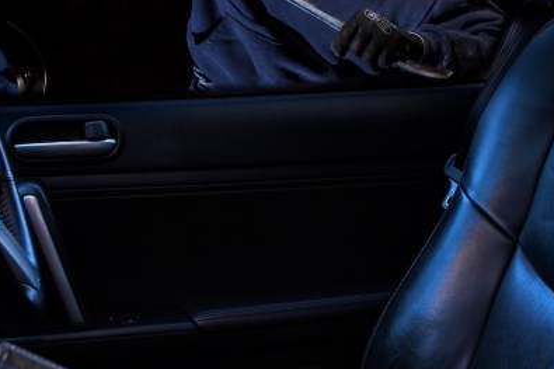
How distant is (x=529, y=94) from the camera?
1162 millimetres

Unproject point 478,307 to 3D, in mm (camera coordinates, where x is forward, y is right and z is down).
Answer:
(1102, 235, 143)

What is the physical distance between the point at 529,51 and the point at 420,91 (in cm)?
60

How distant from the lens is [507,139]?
45.2 inches

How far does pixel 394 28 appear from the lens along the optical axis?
6.83 ft

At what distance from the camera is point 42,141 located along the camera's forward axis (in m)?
1.71

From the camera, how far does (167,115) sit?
5.64 ft

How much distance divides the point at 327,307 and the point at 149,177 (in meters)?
0.40

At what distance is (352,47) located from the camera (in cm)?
211

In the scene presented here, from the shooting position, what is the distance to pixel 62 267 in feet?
5.07

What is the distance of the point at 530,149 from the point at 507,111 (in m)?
0.07

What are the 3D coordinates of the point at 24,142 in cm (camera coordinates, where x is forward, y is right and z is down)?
(170, -46, -8)

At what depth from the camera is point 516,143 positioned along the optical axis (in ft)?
3.73

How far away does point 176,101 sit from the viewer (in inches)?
68.5

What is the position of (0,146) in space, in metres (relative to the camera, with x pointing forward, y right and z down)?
(1.23, -0.36, -0.05)
